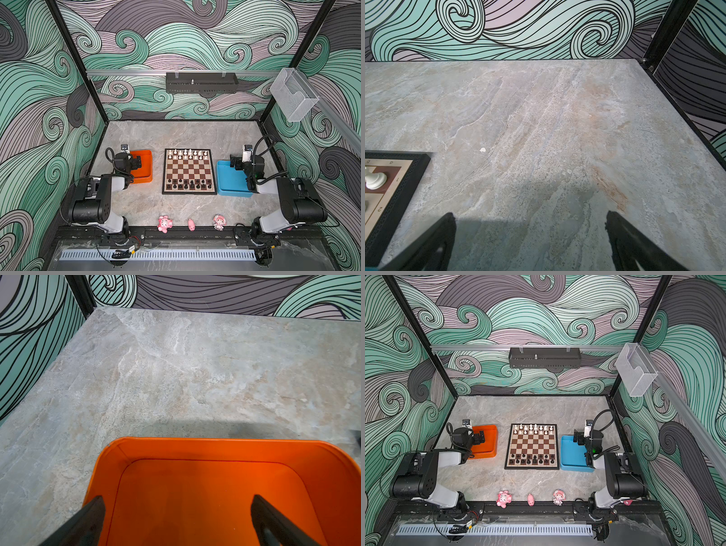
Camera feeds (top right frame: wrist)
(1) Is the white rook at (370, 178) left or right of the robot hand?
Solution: left
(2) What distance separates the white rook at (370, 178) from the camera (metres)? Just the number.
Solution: 0.167
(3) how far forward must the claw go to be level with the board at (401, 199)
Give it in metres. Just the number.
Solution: 0.059
